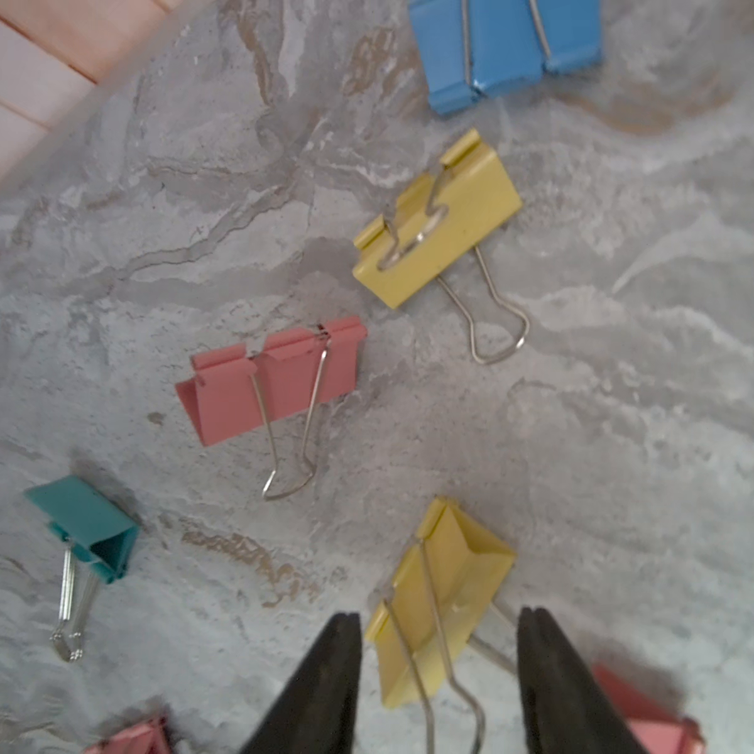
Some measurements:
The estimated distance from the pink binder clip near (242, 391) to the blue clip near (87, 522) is 12.9 centimeters.
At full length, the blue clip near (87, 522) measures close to 5.2 centimeters.
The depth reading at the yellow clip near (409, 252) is 12.2 centimeters.
